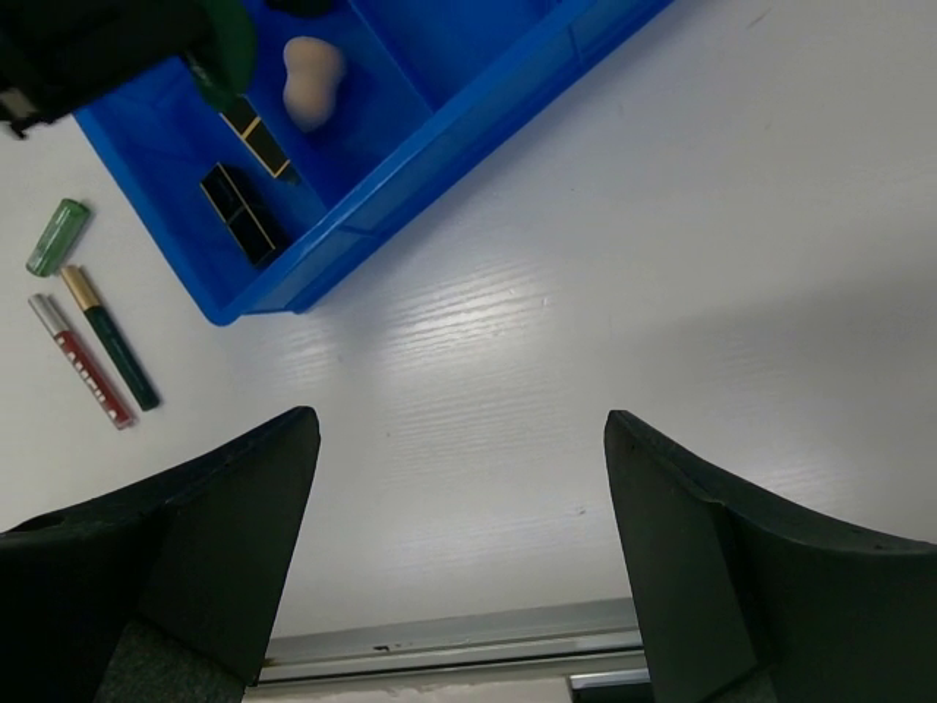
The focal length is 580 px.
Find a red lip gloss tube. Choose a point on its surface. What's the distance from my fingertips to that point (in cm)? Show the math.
Where the fingertips would meet: at (458, 421), depth ≈ 14.9 cm
Red lip gloss tube: at (66, 340), depth ≈ 45.7 cm
Ahead = object depth - fingertip depth = 45.7 - 14.9 = 30.8 cm
Right of the fingertips ≈ -32.8 cm
Down from the fingertips ≈ -2.5 cm
Total distance = √(ahead² + right² + down²) = √(30.8² + (-32.8)² + (-2.5)²) = 45.1 cm
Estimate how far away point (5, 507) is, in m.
0.505
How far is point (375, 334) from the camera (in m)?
0.396
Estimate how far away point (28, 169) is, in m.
0.462
